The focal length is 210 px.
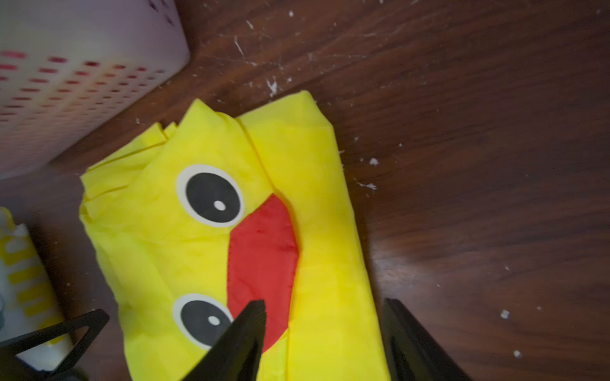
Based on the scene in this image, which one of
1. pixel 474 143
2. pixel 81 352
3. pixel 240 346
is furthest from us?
pixel 81 352

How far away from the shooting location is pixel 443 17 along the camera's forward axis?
114 mm

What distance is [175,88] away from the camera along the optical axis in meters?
0.177

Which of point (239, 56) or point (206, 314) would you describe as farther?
point (206, 314)

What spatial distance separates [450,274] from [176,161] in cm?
20.1

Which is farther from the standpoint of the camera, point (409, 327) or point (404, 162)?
point (404, 162)

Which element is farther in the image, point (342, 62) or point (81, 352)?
point (81, 352)

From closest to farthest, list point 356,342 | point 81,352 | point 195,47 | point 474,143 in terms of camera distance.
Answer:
point 474,143 → point 356,342 → point 195,47 → point 81,352

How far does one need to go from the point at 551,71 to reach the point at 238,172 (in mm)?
178

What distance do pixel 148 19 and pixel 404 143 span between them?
0.171m

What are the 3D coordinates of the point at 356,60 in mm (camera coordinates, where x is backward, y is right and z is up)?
(-131, 29, 74)

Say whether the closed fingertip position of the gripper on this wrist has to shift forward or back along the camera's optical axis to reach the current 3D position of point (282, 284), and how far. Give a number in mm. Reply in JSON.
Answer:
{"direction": "forward", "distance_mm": 60}

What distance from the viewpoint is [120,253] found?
7.76 inches

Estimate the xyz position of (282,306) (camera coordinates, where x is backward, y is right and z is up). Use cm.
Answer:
(-15.7, -2.0, -7.9)

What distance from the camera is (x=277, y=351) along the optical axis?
6.50 inches

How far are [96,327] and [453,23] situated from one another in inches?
14.85

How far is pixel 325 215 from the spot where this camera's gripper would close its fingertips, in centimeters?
6.0

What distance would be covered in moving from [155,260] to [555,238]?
0.277 meters

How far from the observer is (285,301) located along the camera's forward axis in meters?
0.156

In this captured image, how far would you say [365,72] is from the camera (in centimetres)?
13.0

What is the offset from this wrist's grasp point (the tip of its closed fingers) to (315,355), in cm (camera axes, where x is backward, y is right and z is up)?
(-6.3, -0.1, -6.2)

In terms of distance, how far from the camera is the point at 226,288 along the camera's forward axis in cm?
17.1

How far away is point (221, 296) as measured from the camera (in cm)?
17.4

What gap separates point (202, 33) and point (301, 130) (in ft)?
0.368

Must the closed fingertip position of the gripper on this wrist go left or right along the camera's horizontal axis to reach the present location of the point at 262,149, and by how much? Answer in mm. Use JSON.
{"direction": "left", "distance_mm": 37}

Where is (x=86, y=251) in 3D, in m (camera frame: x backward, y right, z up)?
(-0.254, -0.266, -0.067)

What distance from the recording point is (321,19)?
134mm
